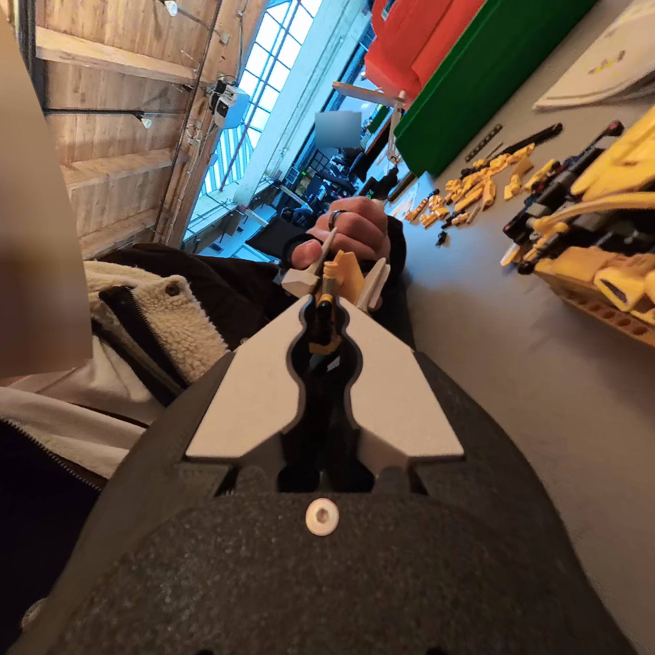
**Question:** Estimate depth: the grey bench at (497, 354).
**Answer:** about 7.4 in

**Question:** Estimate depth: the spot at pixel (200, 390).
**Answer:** about 3.2 in

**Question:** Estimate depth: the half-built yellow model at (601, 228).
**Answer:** about 5.2 in

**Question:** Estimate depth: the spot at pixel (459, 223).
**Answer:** about 13.0 in

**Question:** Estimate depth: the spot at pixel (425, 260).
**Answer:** about 14.2 in

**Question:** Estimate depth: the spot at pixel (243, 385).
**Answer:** about 3.2 in

